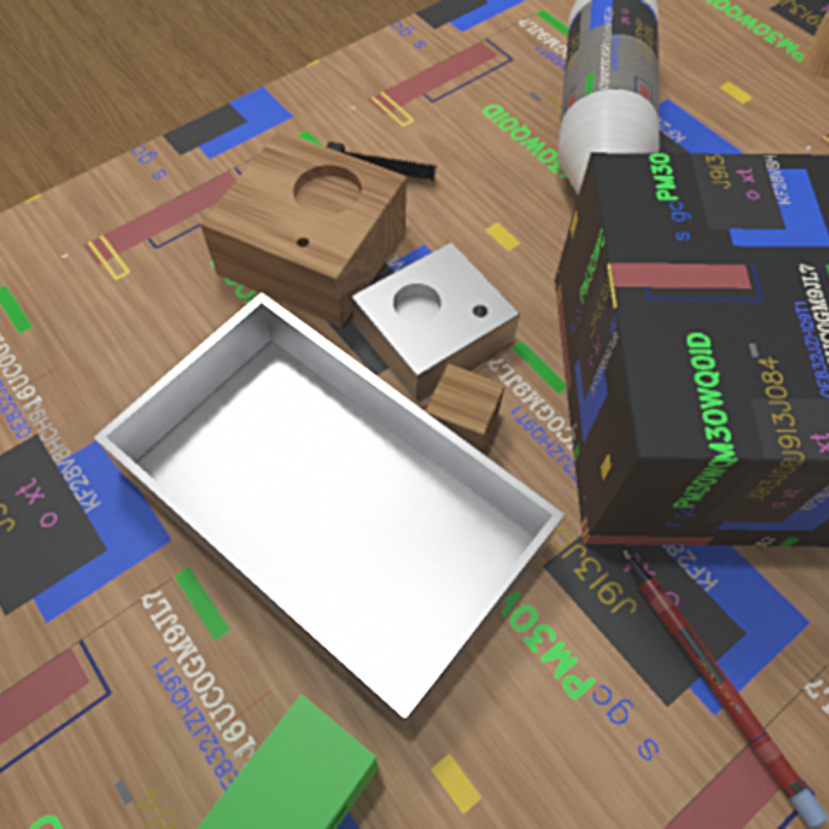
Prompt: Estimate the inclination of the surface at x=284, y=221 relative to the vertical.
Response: 90°

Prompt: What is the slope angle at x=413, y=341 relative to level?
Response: 0°

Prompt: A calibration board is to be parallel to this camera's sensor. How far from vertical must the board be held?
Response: 61°

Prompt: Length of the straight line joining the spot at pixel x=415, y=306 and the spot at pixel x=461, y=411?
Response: 0.07 metres

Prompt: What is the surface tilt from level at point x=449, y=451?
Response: 89°

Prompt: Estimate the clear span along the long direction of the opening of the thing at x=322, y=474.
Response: 0.17 metres

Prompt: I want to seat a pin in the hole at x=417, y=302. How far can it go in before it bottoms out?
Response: 0.01 metres

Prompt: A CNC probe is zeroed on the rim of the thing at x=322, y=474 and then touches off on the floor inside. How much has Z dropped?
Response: 0.03 metres

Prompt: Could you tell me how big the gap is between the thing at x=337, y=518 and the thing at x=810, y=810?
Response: 0.03 metres

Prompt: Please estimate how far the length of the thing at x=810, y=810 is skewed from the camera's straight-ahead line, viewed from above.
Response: 31°

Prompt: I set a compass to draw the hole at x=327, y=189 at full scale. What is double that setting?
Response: 0.04 metres

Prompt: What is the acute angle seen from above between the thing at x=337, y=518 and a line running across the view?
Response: 40°

